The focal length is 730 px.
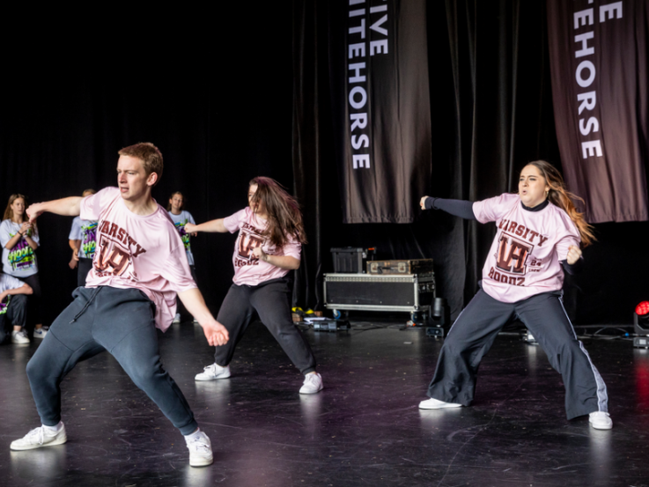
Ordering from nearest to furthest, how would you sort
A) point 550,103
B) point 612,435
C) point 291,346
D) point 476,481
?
point 476,481 < point 612,435 < point 291,346 < point 550,103

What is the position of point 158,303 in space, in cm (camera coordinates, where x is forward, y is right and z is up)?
(355, -81, -29)

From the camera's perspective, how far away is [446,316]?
8.07 metres

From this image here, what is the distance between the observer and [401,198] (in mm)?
9168

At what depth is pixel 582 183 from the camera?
25.6 ft

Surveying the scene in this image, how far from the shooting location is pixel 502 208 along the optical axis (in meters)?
4.39

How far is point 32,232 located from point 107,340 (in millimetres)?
5463

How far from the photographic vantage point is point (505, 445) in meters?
3.69

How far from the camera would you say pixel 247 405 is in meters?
4.69

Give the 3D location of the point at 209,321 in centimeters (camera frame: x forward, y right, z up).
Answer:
(322, -51, -35)

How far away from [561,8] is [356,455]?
614 cm

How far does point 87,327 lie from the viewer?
3373 millimetres

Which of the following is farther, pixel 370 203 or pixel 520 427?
pixel 370 203

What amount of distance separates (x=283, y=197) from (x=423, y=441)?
2.09m

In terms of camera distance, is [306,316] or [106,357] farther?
[306,316]

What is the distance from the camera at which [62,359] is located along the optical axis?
3.39m

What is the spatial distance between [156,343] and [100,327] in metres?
0.27

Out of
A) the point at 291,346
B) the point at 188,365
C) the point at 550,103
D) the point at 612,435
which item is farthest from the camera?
the point at 550,103

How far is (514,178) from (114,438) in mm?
5752

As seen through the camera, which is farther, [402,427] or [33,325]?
[33,325]

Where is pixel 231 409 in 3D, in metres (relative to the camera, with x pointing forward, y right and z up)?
(4.59, -0.59, -1.04)

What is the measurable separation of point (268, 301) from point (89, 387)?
1.46 metres

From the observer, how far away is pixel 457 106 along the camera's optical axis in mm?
9175
